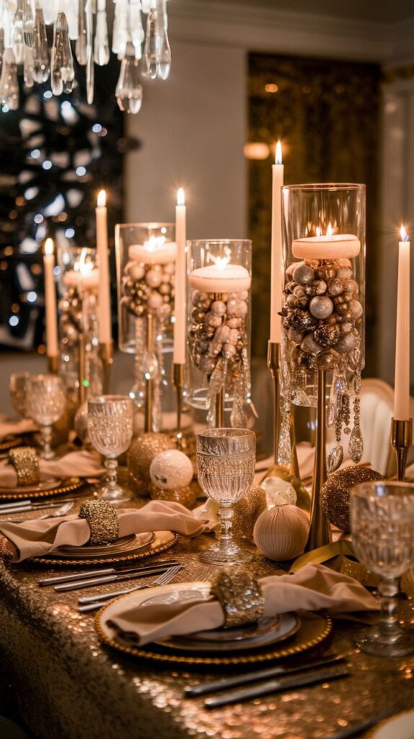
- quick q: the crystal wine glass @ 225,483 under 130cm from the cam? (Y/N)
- N
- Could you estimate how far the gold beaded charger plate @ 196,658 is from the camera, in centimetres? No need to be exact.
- It's about 180cm away.
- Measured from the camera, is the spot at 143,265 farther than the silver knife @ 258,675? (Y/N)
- Y
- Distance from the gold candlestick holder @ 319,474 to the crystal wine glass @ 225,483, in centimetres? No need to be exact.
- approx 16cm
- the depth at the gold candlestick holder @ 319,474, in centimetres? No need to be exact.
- Roughly 221cm.
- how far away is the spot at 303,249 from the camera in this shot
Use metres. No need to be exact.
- The spot at 303,249 sits about 2.16m away.
